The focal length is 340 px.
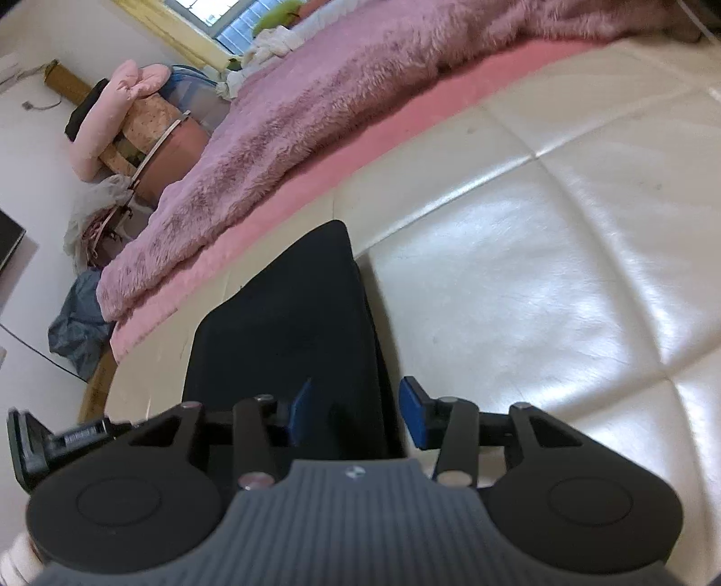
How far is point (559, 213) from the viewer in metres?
0.18

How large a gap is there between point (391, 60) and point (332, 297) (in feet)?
1.09

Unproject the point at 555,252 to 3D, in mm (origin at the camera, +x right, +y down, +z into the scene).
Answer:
(114, -29, 168)

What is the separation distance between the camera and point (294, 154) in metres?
0.42

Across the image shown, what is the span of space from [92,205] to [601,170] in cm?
186.7

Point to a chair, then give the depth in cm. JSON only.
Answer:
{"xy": [134, 135], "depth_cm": 145.9}

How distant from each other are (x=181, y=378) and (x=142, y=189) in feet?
6.35

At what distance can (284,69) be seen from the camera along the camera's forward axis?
3.844ft

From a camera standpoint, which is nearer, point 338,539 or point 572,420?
point 338,539

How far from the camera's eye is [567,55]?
0.24 m

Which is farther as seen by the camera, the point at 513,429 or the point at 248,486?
the point at 513,429

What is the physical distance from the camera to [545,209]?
0.18 metres

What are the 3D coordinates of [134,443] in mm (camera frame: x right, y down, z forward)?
(-53, 34, 63)

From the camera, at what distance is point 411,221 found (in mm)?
264

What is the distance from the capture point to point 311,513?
1.84 inches

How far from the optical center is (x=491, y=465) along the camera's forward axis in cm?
12.4

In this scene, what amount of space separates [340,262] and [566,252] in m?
0.14
